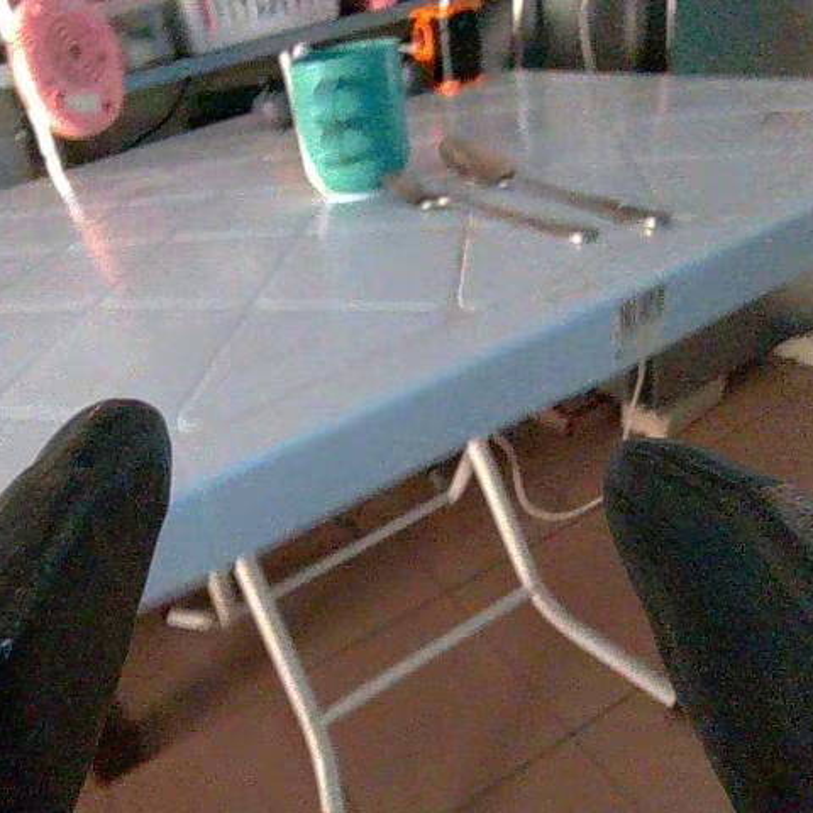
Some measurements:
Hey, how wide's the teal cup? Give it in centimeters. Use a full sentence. The teal cup has a width of 7.6 cm.
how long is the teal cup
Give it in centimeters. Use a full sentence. The span of the teal cup along its longest direction is 11.1 cm.
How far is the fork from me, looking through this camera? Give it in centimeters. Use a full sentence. The distance from the camera to the fork is 42.1 cm.
